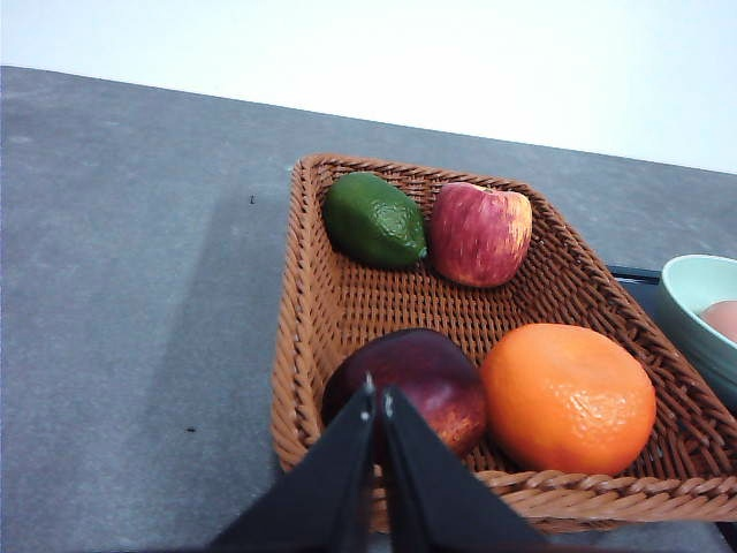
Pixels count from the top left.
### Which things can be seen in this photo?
A wicker basket, four pieces of produce in it, a pale green bowl with a pinkish item, a grey surface and gripper fingers.

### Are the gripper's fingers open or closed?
The gripper looks closed, with its fingertips close together.

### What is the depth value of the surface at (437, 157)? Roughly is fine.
640mm

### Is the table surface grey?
Yes, it is grey.

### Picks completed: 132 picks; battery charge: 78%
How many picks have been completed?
132 picks have been completed.

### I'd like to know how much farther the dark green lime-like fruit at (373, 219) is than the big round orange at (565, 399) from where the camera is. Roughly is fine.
133mm

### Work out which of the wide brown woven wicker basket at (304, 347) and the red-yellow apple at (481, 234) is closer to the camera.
the wide brown woven wicker basket

